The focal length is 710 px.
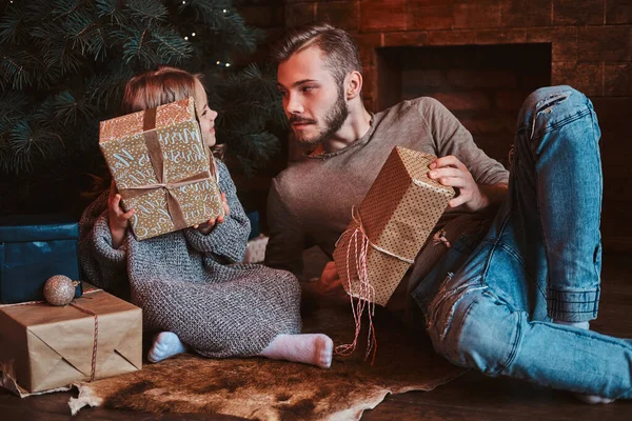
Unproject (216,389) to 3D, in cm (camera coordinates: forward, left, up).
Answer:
(137, 19, -35)

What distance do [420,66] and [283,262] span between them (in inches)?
63.1

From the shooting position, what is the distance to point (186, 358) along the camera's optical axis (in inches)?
61.4

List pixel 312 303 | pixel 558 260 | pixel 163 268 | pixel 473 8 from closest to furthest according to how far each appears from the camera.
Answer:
pixel 558 260 → pixel 163 268 → pixel 312 303 → pixel 473 8

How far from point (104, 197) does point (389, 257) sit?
75cm

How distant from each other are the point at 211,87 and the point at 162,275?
3.03 ft

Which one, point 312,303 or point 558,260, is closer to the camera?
point 558,260

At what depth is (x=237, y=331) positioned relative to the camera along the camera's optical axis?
1.52 m

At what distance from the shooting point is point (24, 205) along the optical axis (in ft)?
7.30

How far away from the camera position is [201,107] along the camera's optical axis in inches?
67.4

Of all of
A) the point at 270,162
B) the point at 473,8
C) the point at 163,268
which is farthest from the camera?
the point at 270,162

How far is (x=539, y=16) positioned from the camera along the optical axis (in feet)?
9.07

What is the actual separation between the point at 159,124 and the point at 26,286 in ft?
1.44

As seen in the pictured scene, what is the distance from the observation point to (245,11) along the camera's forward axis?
335cm

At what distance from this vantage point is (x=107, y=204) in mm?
1673

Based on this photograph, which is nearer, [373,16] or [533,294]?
[533,294]

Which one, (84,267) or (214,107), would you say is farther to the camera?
(214,107)

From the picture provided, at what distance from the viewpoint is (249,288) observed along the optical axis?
1.61 m

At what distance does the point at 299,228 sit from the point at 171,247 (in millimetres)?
374

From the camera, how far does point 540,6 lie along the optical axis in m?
2.76

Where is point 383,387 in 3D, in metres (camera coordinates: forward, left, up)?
(1.37, -0.13, -0.34)

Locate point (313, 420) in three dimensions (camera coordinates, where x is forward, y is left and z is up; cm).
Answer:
(122, 0, -36)

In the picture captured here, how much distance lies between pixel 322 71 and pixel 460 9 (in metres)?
1.27
